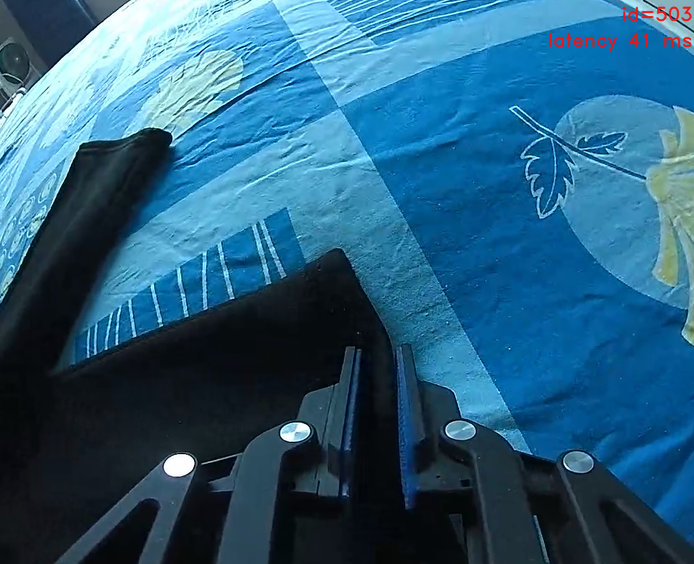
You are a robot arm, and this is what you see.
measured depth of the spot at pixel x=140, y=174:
0.20 metres
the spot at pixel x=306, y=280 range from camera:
0.13 metres
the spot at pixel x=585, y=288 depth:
0.10 metres
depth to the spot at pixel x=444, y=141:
0.14 metres
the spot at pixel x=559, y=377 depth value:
0.10 metres
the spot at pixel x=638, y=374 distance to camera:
0.09 metres
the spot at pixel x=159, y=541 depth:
0.05 metres
